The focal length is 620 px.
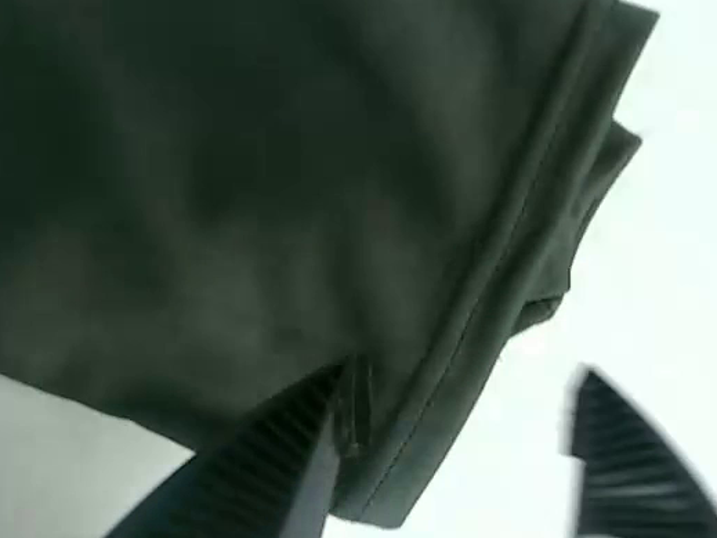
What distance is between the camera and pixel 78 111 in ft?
0.606

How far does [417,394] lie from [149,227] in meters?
0.090

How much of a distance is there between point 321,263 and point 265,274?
0.017m

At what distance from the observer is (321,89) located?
0.589 ft

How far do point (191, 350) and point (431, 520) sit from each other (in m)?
0.092

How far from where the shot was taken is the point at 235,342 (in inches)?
7.32

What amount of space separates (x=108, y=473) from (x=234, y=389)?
50mm

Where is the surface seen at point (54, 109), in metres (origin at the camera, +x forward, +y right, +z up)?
(0.186, -0.086, 0.045)

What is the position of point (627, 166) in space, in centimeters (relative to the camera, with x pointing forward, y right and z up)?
(18.7, 8.3, 3.1)

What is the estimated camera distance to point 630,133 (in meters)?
0.175

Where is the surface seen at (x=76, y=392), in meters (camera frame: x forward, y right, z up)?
(0.190, -0.083, -0.036)

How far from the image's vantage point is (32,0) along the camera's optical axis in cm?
18.4

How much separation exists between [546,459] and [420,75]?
124 mm

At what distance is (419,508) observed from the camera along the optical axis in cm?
19.6

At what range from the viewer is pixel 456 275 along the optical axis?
17.5 centimetres

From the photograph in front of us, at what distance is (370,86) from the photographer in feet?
0.581

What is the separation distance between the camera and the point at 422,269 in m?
0.177
